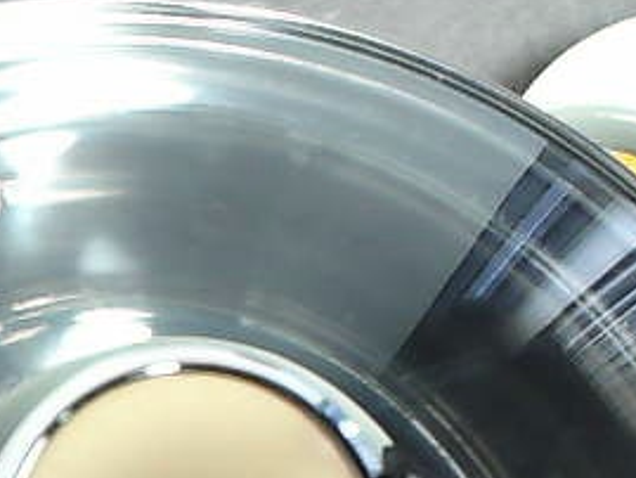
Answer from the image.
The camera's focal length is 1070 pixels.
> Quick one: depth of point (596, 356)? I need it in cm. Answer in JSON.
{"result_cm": 20}
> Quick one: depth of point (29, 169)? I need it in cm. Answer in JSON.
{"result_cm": 20}
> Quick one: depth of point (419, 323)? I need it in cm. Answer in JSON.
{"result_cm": 21}
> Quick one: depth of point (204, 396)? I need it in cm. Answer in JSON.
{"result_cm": 11}
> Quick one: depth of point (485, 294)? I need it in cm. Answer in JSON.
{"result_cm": 21}
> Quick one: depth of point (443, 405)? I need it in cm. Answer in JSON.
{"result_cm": 21}
